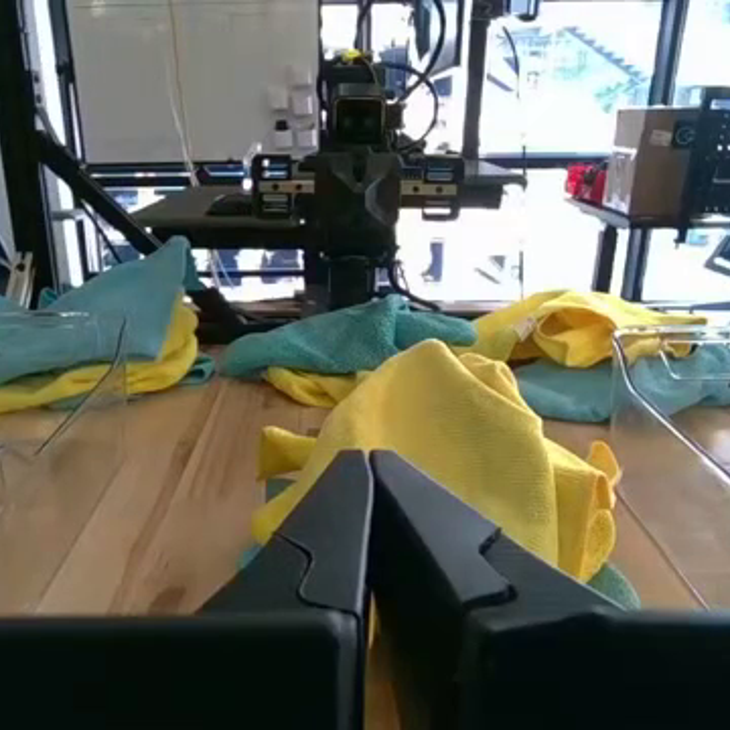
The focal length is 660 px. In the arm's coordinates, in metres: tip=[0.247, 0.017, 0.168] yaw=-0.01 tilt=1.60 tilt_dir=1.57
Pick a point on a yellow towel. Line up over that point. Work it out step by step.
Yellow towel: pixel (436, 408)
Going straight down, the gripper lands: below the picture
Error right in the picture ≈ 0.054 m
Error up in the picture ≈ 0.224 m
Picture right, in the arm's axes = (cos(yaw), sin(yaw)) = (cos(-0.01), sin(-0.01)) = (1.000, -0.010)
Picture up, in the arm's axes = (-sin(yaw), cos(yaw)) = (0.010, 1.000)
Move = error right * picture right + error up * picture up = 0.054 * (1.000, -0.010) + 0.224 * (0.010, 1.000) = (0.056, 0.223) m
New position = tip + move = (0.247, 0.017) + (0.056, 0.223) = (0.303, 0.240) m
Length of the move = sqrt(0.056^2 + 0.223^2) = 0.230 m
Lined up already (within 0.02 m)? 0.230 >= 0.02, so no
